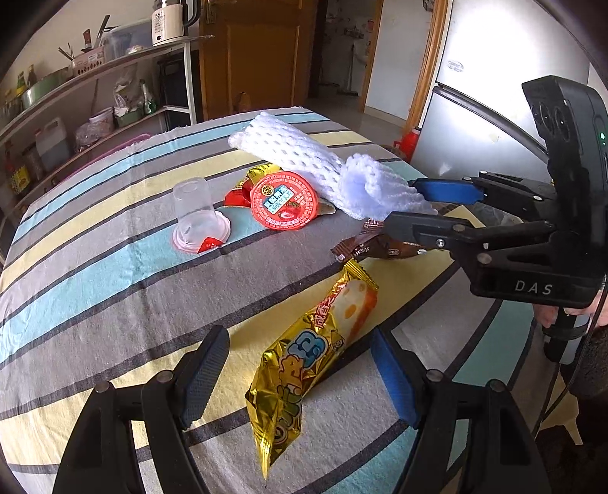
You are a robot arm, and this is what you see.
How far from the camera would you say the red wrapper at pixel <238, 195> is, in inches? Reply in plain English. From where the picture was taken, the red wrapper at pixel <238, 195> is about 7.3 inches away.
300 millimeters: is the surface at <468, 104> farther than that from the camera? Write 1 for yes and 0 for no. 1
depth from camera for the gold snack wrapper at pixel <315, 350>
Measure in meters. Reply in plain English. Seen from the camera, the gold snack wrapper at pixel <315, 350> lies at a depth of 0.103 meters.
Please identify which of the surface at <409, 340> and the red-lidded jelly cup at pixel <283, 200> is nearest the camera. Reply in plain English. Depth-wise, of the surface at <409, 340> and the red-lidded jelly cup at pixel <283, 200>, the nearer is the surface at <409, 340>.
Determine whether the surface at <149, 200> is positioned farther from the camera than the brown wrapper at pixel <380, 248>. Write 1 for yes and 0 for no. 1
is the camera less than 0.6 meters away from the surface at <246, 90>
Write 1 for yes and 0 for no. 0
